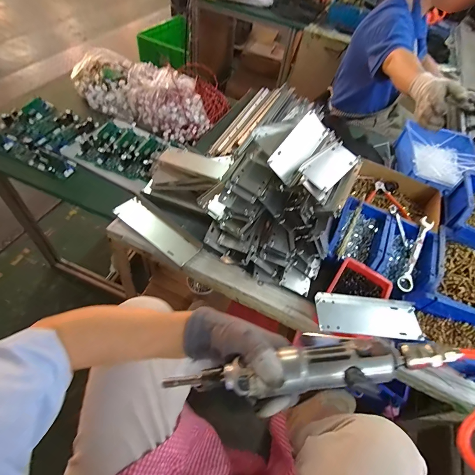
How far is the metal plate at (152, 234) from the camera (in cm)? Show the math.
Endpoints: (124, 202), (193, 257)
Physical size ~ 18.0 cm
Size in pixels = sqrt((193 - 124)**2 + (257 - 202)**2) = 88 px
Focal length ~ 290 px
Distance from the camera = focal length * physical size / size in pixels = 290 * 18.0 / 88 = 59.3 cm
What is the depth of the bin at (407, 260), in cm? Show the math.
Endpoints: (422, 218), (402, 298)
Physical size ~ 17.1 cm
Size in pixels = sqrt((422 - 402)**2 + (298 - 218)**2) = 82 px
Distance from the camera = focal length * physical size / size in pixels = 290 * 17.1 / 82 = 60.5 cm
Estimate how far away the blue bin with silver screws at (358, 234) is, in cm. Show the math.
Endpoints: (352, 197), (329, 259)
Physical size ~ 14.3 cm
Size in pixels = sqrt((352 - 329)**2 + (259 - 197)**2) = 66 px
Distance from the camera = focal length * physical size / size in pixels = 290 * 14.3 / 66 = 62.8 cm
